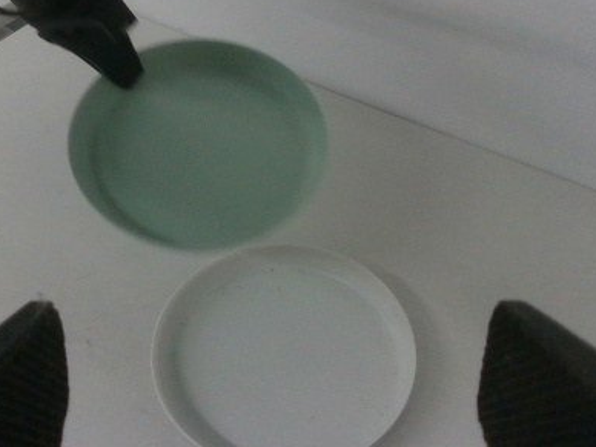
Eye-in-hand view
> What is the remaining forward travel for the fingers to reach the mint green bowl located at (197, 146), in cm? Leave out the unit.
38.5
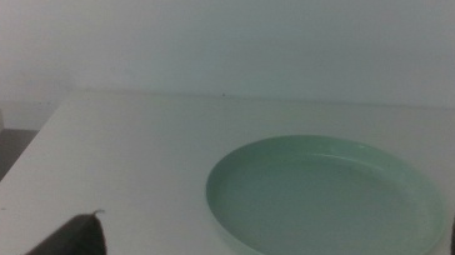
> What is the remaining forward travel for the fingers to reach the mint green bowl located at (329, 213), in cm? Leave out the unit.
29.9
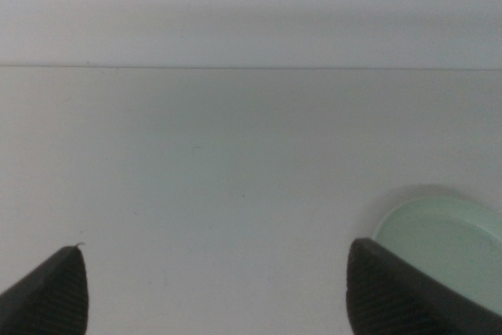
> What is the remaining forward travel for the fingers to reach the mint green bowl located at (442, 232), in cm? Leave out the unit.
30.6
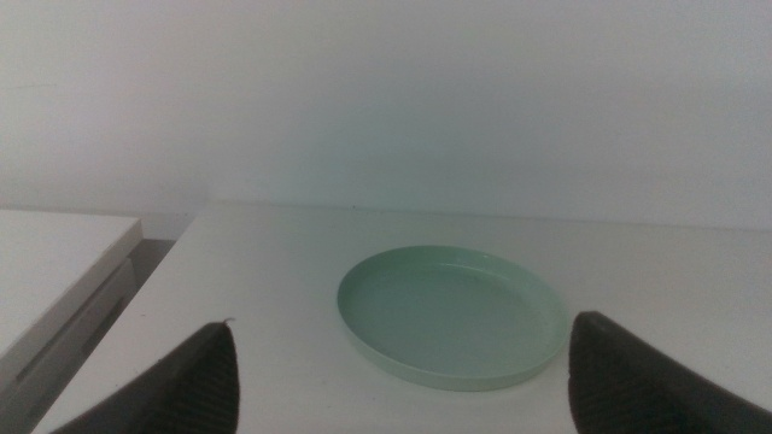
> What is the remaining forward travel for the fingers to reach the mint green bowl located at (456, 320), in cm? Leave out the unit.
29.9
